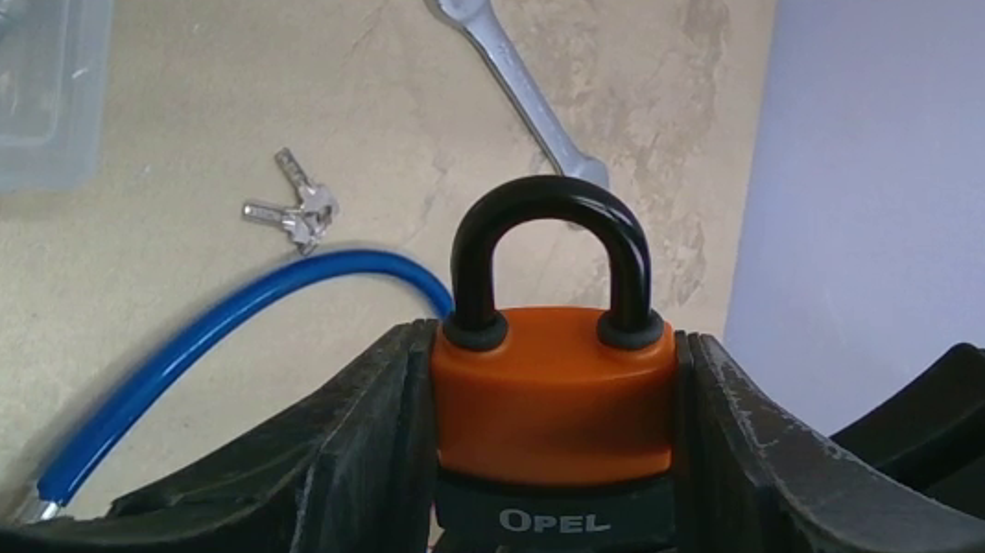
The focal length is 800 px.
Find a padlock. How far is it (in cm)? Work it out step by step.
Pixel: (554, 375)
Edge pixels: (554, 177), (554, 544)
Size in the image = 544 - 177 = 367 px
Physical size: about 5.9 cm
Distance = focal length * physical size / size in the image = 800 * 5.9 / 367 = 12.9 cm
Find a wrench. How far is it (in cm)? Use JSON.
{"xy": [462, 4], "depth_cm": 41.1}
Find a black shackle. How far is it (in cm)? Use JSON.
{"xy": [539, 198], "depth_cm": 11.9}
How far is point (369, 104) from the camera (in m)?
0.379
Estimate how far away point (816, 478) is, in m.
0.078
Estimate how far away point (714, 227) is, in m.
0.736
